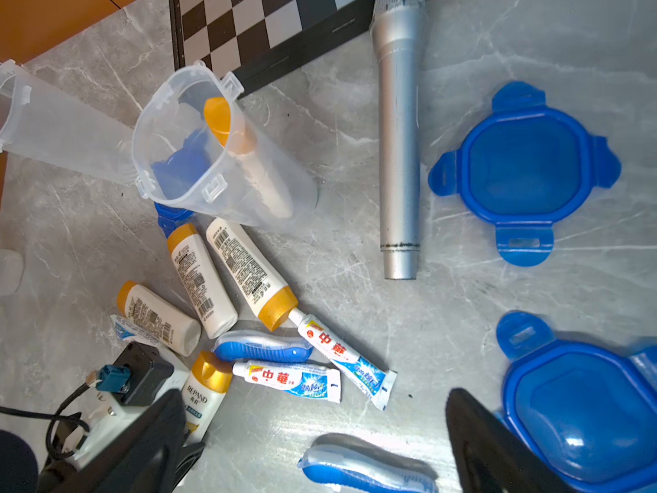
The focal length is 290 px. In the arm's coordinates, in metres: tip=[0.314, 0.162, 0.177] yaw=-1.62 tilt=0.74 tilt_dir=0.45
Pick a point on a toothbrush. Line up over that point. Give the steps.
Toothbrush: at (263, 347)
Where the gripper would land: (393, 336)
Offset right in the image ≈ -0.116 m
Offset up in the image ≈ -0.014 m
Image right, in the arm's axes = (cos(yaw), sin(yaw)) = (cos(-1.62), sin(-1.62)) = (-0.049, -0.999)
Image up, in the arm's axes = (-sin(yaw), cos(yaw)) = (0.999, -0.049)
Move = offset right * image right + offset up * image up = -0.116 * (-0.049, -0.999) + (-0.014) * (0.999, -0.049) = (-0.008, 0.117) m
New position = tip + move = (0.314, 0.162) + (-0.008, 0.117) = (0.306, 0.279) m
Length of the move = sqrt((-0.008)^2 + 0.117^2) = 0.117 m
Lined up already (within 0.02 m)? 0.117 >= 0.02, so no
